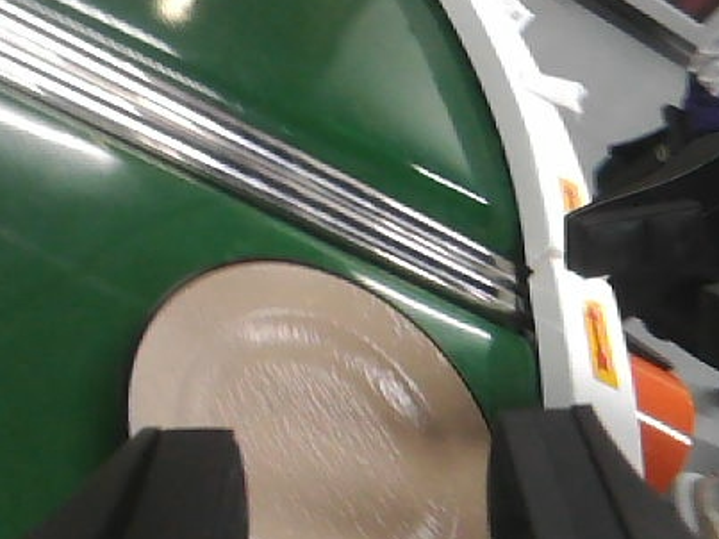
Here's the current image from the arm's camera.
Length of the straight line joining pixel (518, 532) and pixel (514, 381)?
1) 21.4 in
2) 46.6 in
1
Out of pixel (50, 147) and pixel (673, 441), which one is the farther away?
1) pixel (50, 147)
2) pixel (673, 441)
2
How far off is the disk at (316, 456) from pixel (641, 225)?
1) 4.6 in
2) 2.4 in
3) 9.0 in
3
Work out how far the disk at (316, 456) is from the camera's viewpoint.
1) 9.5 in
2) 18.3 in
2
Need depth of pixel (473, 329) from the camera.
1) 107.5 in
2) 52.3 in
3) 12.4 in
4) 25.4 in
4
